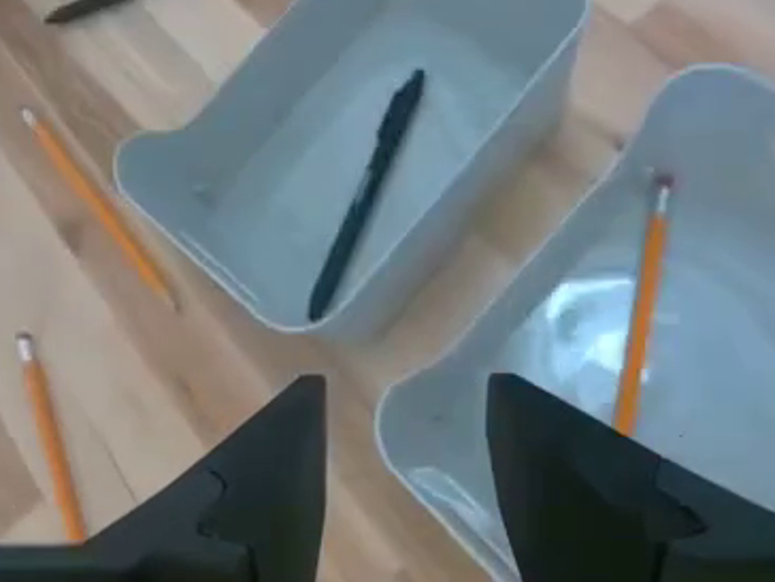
Where's the thin orange wooden pencil at pixel (37,391) relative to the claw, left or right?
left

Where's the black pen at pixel (407,97) relative to the claw, left or right?
right

How far ahead of the fingertips is the thin orange wooden pencil at pixel (37,391), measured along the gripper's pointing direction? A rough figure will do.
about 0.24 m

Still short of the black pen at pixel (407,97) after the jaws advance 0.2 m straight ahead?
yes

